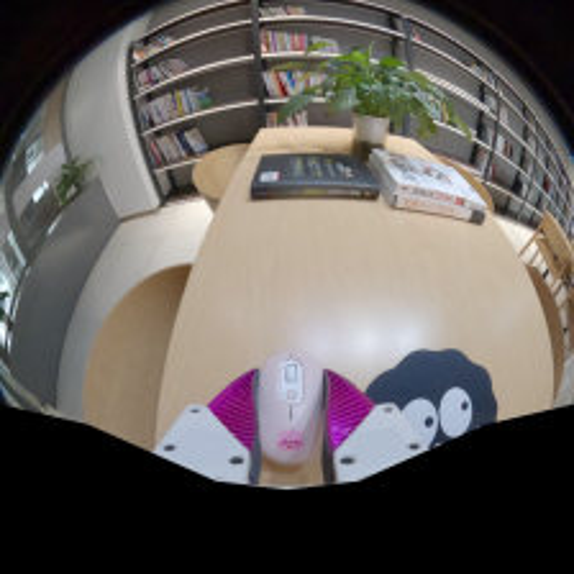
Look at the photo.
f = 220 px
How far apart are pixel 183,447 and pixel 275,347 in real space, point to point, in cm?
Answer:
Straight line: 17.4 centimetres.
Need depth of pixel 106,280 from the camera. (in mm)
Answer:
It's 1397 millimetres away.
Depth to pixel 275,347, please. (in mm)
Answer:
235 millimetres from the camera.
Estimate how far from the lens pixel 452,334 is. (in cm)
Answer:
The depth is 22.4 centimetres.
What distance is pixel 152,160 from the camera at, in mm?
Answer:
About 1592 millimetres from the camera.
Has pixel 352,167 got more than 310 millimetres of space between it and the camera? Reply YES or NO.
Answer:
YES
